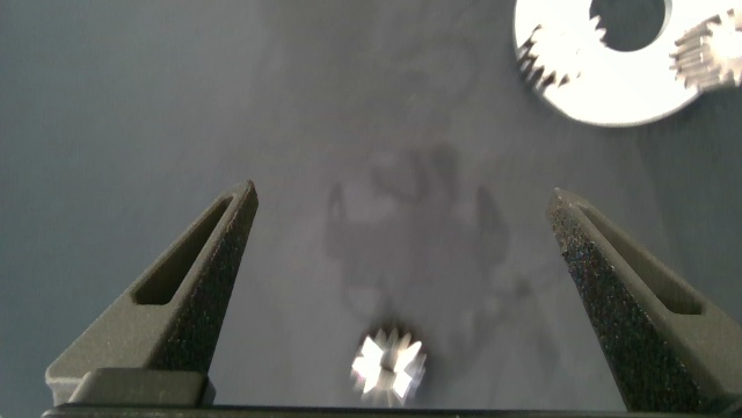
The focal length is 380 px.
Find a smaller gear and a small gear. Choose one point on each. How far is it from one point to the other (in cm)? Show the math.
Smaller gear: pixel (390, 359), depth ≈ 27.7 cm
Small gear: pixel (552, 53), depth ≈ 24.8 cm
Difference across the image ≈ 23.9 cm
Depth difference = 27.7 − 24.8 = 2.9 cm
Distance = √(difference across the image² + depth difference²) = √(23.9² + 2.9²) = 24.1 cm
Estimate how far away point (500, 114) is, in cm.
26.0
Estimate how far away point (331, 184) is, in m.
0.28
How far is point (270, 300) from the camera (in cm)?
29.6
